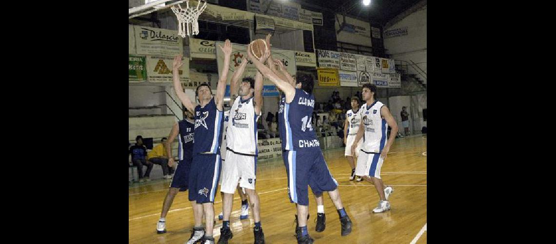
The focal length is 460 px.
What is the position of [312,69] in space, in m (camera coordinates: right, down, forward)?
(1.73, -2.59, 22.67)

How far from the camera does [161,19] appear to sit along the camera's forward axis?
17.0 metres

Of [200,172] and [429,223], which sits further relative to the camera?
[200,172]

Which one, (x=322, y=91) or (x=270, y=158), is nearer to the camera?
(x=270, y=158)

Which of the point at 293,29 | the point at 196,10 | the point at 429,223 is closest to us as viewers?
the point at 429,223

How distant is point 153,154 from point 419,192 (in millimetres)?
7655

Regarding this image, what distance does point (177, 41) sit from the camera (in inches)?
624

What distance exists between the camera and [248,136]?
4.98 meters

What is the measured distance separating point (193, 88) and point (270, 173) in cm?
594

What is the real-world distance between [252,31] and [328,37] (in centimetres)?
718

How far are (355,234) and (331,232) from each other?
281mm

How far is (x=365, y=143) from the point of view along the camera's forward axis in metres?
6.60

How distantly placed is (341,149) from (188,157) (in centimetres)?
1570

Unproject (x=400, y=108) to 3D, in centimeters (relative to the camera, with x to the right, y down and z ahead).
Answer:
(775, -88, 2908)

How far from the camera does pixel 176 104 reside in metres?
16.6

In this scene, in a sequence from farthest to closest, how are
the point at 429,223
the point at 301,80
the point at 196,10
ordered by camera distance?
the point at 196,10 → the point at 301,80 → the point at 429,223

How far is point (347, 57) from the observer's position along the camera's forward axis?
2359cm

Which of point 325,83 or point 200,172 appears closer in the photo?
point 200,172

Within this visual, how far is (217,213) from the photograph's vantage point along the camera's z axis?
22.5 ft

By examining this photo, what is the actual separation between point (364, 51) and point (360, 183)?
20658mm

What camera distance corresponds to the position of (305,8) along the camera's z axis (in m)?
25.1

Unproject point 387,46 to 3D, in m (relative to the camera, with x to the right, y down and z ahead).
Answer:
(7.51, -5.18, 31.30)

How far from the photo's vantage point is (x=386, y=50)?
3122cm
